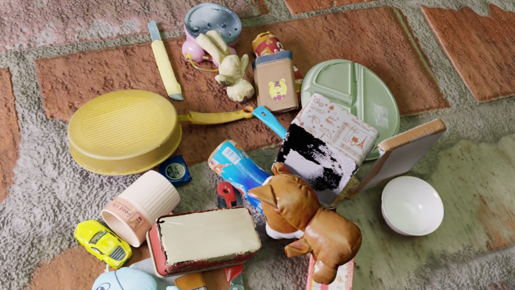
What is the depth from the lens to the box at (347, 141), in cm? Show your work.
Edge pixels: (276, 161), (446, 128)
True size parallel to the image plane ≈ 29.4 cm
Apparent size = √((446 - 276)² + (161 - 128)²) = 173 px
Focal length ≈ 530 px
Depth = focal length · true size / apparent size = 530 · 29.4 / 173 = 90.1 cm
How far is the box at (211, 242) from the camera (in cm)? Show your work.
Edge pixels: (149, 249), (257, 232)
True size parallel to the image plane ≈ 17.5 cm
Apparent size = √((257 - 149)² + (249 - 232)²) = 109 px
Depth = focal length · true size / apparent size = 530 · 17.5 / 109 = 85.1 cm
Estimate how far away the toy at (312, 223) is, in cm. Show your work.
Edge pixels: (259, 186), (346, 263)
True size parallel to the image plane ≈ 19.1 cm
Apparent size = √((346 - 259)² + (263 - 186)²) = 116 px
Depth = focal length · true size / apparent size = 530 · 19.1 / 116 = 87.3 cm
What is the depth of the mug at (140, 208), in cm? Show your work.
Edge pixels: (167, 178), (116, 233)
True size parallel to the image plane ≈ 12.6 cm
Apparent size = √((167 - 116)² + (233 - 178)²) = 75 px
Depth = focal length · true size / apparent size = 530 · 12.6 / 75 = 89.0 cm
